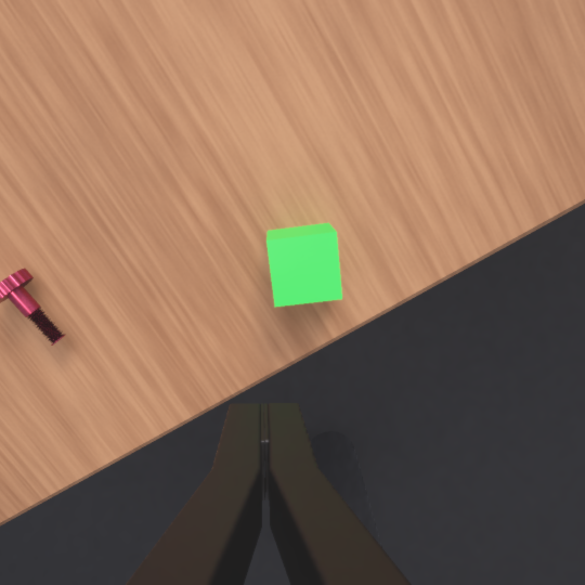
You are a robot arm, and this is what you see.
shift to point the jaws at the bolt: left: 7.7 centimetres; up: 2.1 centimetres
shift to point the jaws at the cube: right: 1.2 centimetres; up: 3.7 centimetres
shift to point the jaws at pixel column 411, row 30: right: 4.2 centimetres; up: 10.1 centimetres
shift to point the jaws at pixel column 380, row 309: right: 3.9 centimetres; up: 1.7 centimetres
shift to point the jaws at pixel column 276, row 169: right: 0.4 centimetres; up: 6.2 centimetres
